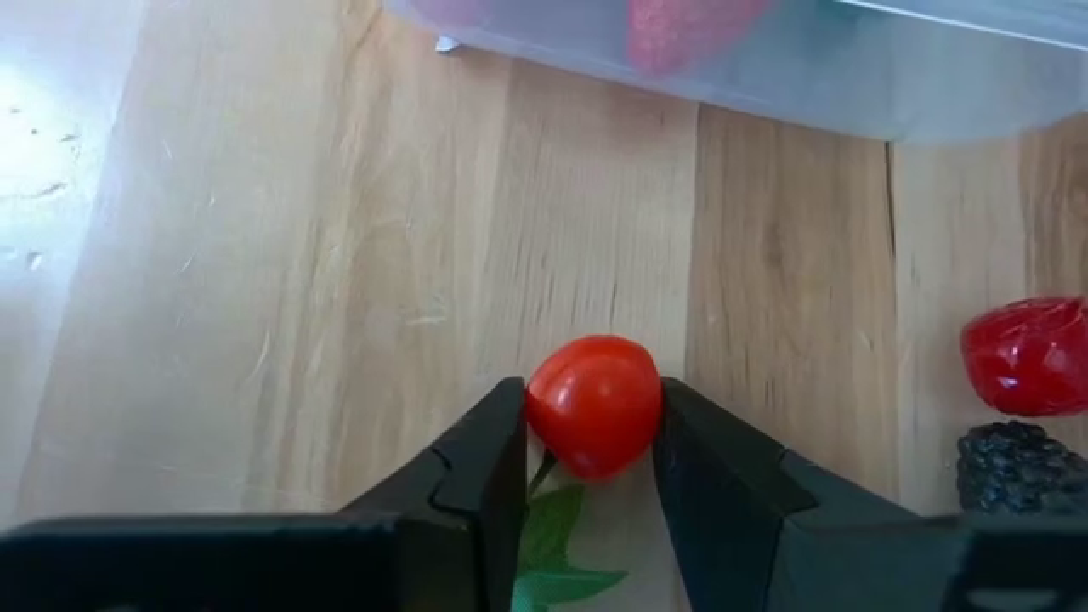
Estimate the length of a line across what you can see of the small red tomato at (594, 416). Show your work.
Real size ≈ 2.5 cm
Edge pixels: (591, 335), (597, 480)
Size in pixels = sqrt((597 - 591)^2 + (480 - 335)^2) = 145 px
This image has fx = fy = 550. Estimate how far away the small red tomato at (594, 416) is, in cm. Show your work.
Depth = focal length * real size / size in pixels = 550 * 2.5 / 145 = 9.5 cm
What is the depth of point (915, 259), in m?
0.118
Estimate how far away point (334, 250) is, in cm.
12.3
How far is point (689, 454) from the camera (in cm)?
8.2
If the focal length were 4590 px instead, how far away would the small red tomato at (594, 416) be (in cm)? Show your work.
Depth = focal length * real size / size in pixels = 4590 * 2.5 / 145 = 79.1 cm
